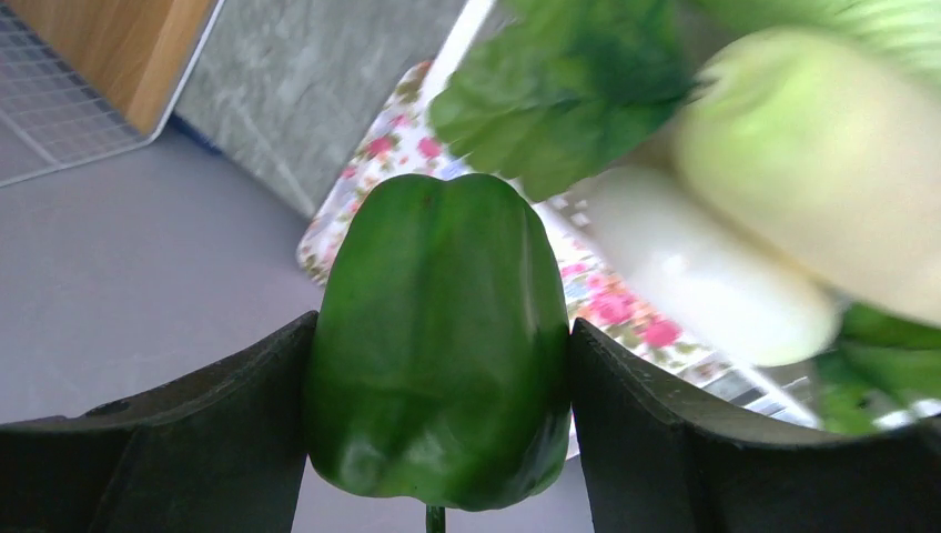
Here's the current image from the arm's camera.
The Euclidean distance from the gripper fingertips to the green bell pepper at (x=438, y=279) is 0.041 m.
